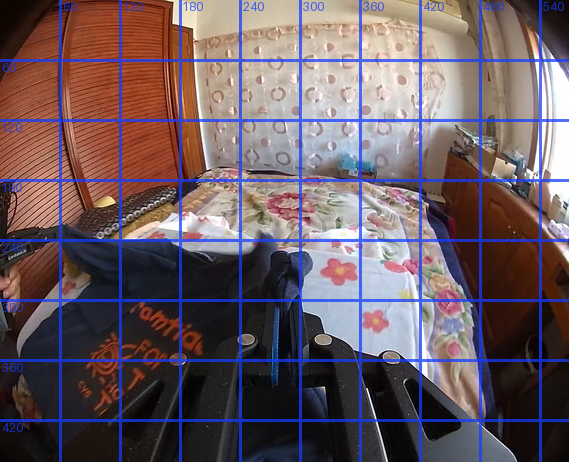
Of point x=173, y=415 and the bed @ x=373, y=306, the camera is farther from the bed @ x=373, y=306.
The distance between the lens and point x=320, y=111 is 5 feet.
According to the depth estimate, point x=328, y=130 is 5 feet from the camera.
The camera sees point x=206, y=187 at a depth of 4 feet.
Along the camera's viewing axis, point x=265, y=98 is 5 feet out.
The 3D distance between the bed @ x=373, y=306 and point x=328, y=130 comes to 6 feet.
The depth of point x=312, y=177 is 4 feet.
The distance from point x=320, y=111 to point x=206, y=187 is 4 feet.
